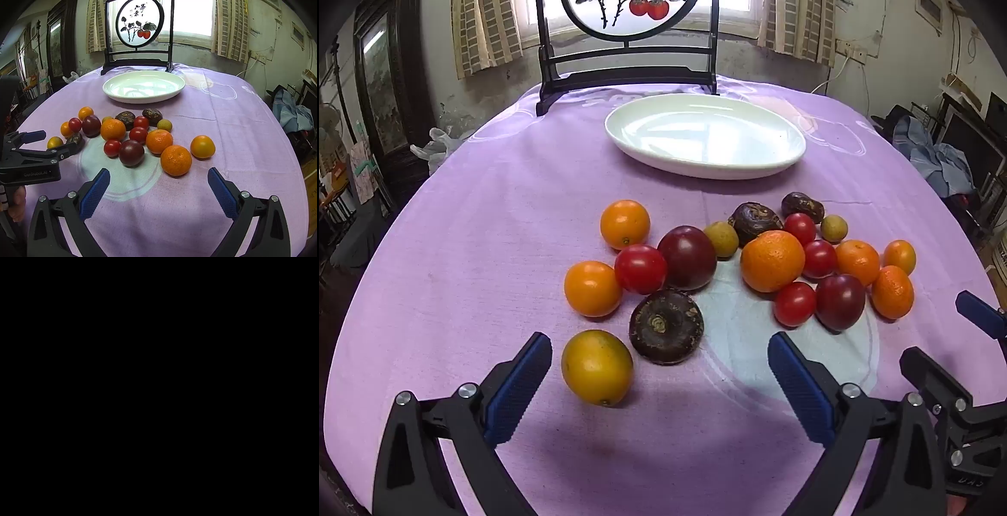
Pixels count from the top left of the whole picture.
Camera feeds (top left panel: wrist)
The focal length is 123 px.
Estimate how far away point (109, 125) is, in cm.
19.1
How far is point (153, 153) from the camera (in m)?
0.198
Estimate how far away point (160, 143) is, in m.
0.180
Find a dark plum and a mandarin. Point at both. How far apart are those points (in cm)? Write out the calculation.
Dark plum: at (131, 152), depth ≈ 16.2 cm
Mandarin: at (176, 160), depth ≈ 15.3 cm
Difference across the image ≈ 6.0 cm
Depth difference = 16.2 - 15.3 = 0.9 cm
Straight-line distance = sqrt(difference across the image^2 + depth difference^2) = sqrt(6.0^2 + 0.9^2) = 6.1 cm
